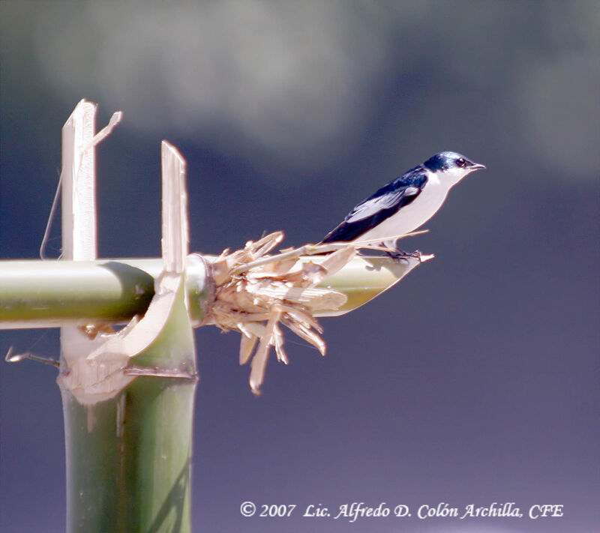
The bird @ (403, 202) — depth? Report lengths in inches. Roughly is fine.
Maybe 30 inches.
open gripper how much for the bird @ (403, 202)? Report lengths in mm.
That'd be about 37 millimetres.
